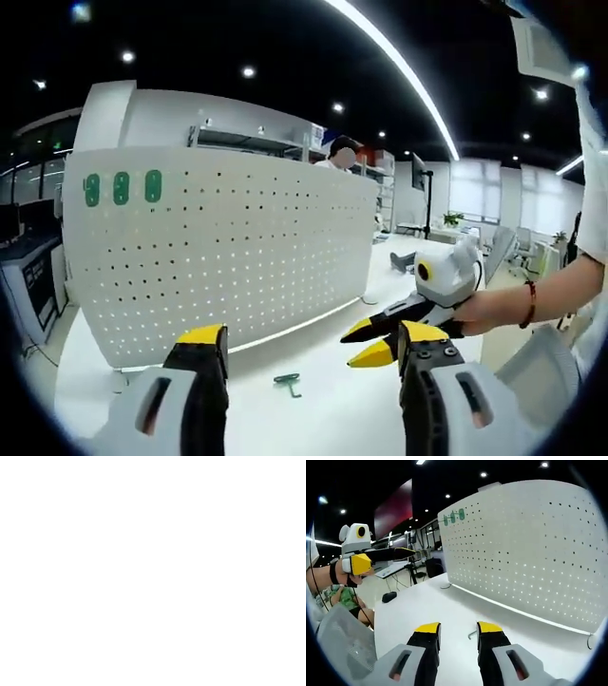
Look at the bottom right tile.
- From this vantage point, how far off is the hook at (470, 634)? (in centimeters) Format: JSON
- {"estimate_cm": 22.2}
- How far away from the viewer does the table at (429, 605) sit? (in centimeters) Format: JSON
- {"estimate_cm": 37.1}
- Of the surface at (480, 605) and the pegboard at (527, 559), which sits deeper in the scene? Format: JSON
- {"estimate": "surface at (480, 605)"}
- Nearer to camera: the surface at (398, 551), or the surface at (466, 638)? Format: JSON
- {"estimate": "surface at (398, 551)"}
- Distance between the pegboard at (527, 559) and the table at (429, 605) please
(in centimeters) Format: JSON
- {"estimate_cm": 36.9}
